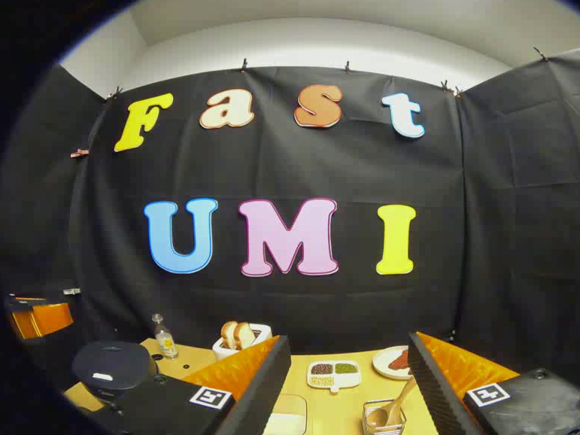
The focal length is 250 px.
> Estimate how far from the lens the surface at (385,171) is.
91.8 cm
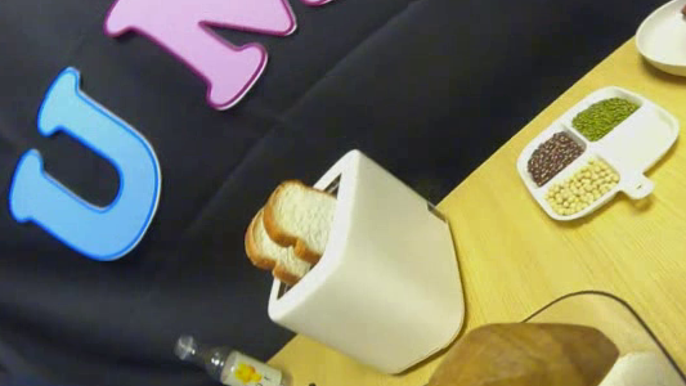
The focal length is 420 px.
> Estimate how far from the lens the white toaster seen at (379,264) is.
32.4 cm
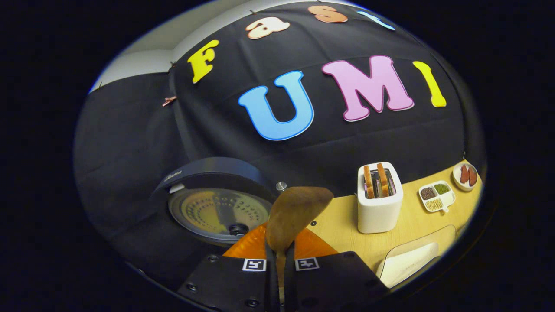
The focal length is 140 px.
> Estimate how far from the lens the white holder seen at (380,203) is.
24.2 cm
